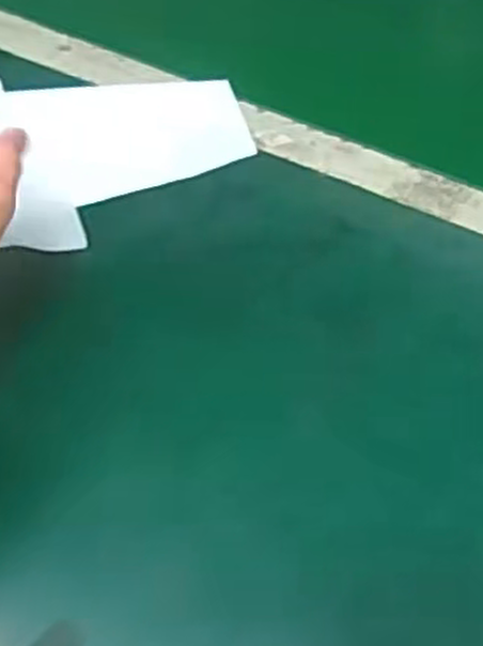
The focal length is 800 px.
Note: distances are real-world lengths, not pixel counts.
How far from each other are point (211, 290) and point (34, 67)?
0.272m

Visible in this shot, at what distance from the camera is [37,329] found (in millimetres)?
476

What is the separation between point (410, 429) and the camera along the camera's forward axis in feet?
1.332

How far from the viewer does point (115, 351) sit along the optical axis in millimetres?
466

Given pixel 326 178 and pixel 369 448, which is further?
pixel 326 178

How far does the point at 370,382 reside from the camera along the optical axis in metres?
0.425

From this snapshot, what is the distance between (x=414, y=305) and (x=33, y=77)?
0.356 meters

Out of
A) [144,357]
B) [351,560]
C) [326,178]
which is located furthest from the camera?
[326,178]

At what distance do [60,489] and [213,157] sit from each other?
0.774 ft

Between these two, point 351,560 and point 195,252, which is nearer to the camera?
point 351,560

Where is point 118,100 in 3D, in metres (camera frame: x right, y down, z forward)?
(-0.085, -0.157, 0.579)

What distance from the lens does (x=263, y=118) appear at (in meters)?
0.562

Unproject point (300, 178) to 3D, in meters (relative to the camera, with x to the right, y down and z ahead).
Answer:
(0.040, -0.094, 0.520)

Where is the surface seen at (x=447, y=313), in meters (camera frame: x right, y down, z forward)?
(0.114, -0.005, 0.433)

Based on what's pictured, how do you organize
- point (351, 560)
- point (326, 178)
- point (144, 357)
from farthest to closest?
point (326, 178) > point (144, 357) > point (351, 560)

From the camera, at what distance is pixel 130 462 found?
1.418ft

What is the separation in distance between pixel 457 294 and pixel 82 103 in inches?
11.82

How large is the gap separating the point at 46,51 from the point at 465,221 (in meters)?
0.363

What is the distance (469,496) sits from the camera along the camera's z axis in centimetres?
38.2

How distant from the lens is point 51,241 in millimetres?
499

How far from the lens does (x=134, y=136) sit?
0.553m

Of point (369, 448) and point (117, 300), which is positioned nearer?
point (369, 448)

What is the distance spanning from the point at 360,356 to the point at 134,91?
27.6cm
